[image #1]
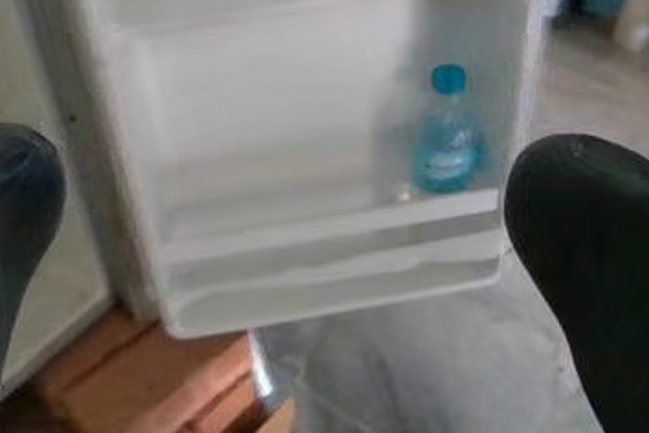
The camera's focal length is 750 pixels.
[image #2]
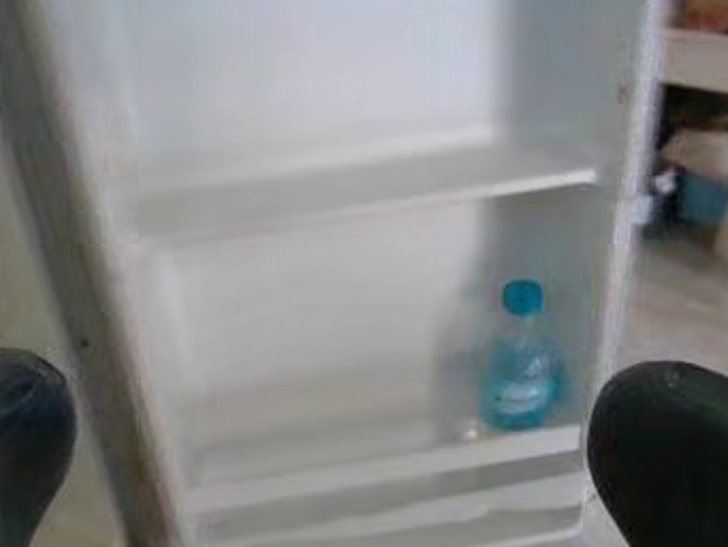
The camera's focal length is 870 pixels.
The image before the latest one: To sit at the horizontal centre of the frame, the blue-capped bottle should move left.
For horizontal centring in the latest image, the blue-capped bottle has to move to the left.
